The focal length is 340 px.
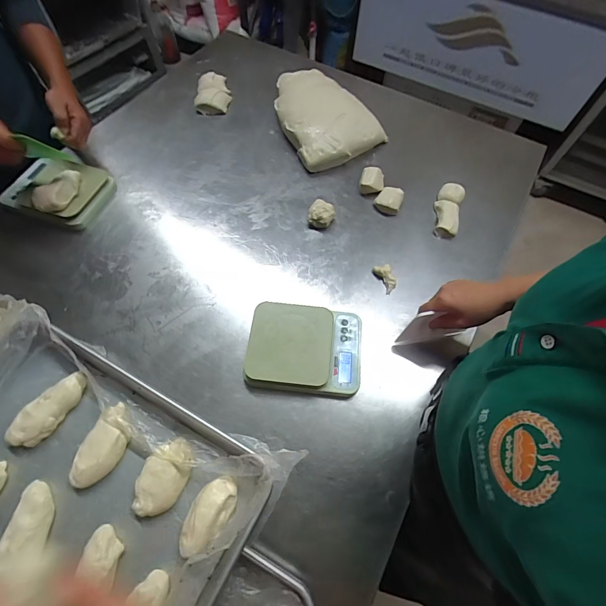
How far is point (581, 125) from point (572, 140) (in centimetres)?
6.5

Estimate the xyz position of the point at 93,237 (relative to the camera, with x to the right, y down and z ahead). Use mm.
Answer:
(-442, -138, 716)

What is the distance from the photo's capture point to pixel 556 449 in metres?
0.196

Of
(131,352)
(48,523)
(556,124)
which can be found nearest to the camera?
(48,523)

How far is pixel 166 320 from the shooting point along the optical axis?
0.624m

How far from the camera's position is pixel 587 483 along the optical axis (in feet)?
0.576

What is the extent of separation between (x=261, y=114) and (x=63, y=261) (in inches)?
22.74

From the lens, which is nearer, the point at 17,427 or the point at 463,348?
the point at 17,427

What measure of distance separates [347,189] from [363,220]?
0.331ft

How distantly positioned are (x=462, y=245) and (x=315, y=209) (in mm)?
304

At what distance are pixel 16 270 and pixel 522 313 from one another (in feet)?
2.772

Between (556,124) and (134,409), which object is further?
(556,124)

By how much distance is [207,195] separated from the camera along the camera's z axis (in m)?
0.764

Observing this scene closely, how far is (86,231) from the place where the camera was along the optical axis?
2.385ft

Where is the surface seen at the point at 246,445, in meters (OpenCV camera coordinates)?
(-0.082, 0.205, 0.489)

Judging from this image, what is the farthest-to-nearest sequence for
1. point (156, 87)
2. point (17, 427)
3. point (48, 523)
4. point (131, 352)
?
point (156, 87) > point (131, 352) > point (17, 427) > point (48, 523)

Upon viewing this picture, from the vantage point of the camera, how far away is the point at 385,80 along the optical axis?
1693 mm

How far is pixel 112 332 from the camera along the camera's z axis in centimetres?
61.4

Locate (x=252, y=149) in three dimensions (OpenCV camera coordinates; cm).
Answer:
(-12.3, -37.4, 82.6)

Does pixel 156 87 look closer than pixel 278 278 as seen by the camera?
No

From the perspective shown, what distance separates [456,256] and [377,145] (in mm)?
346

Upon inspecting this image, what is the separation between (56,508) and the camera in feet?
1.256

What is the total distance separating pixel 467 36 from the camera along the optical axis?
4.821ft
